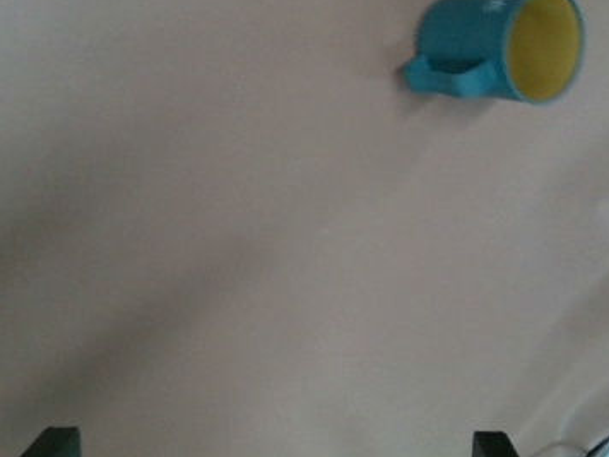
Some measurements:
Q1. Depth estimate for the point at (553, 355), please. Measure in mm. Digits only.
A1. 686

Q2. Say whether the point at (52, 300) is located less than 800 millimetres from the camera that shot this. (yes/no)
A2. yes

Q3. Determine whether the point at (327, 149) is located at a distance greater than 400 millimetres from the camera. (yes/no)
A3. yes

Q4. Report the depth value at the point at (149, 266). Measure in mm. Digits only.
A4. 436

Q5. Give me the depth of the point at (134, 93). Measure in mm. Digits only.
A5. 402

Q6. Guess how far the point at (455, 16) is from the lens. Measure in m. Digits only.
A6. 0.465

